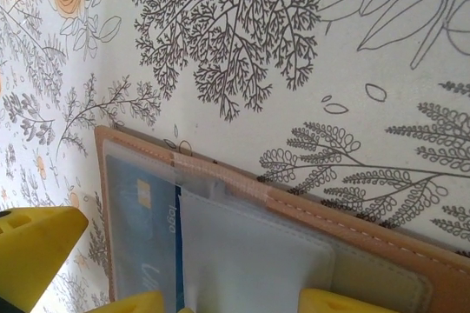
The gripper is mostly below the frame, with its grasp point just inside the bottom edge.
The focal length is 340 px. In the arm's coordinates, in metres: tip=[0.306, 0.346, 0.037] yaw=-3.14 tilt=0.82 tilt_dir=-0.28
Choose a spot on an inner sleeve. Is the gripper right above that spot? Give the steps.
Inner sleeve: at (251, 264)
Where the gripper would land: (271, 282)
Gap right in the image ≈ -0.008 m
Gap up in the image ≈ 0.004 m
Image right, in the arm's axes = (cos(yaw), sin(yaw)) = (cos(-3.14), sin(-3.14)) = (-1.000, -0.002)
Image up, in the arm's axes = (-sin(yaw), cos(yaw)) = (0.002, -1.000)
Move = gap right × image right + gap up × image up = -0.008 × (-1.000, -0.002) + 0.004 × (0.002, -1.000) = (0.008, -0.004) m
Goal = tip + move = (0.306, 0.346) + (0.008, -0.004) = (0.314, 0.342) m
Distance to move = √(0.008² + (-0.004)²) = 0.009 m
Lined up (within 0.02 m)? 0.009 < 0.02, so yes
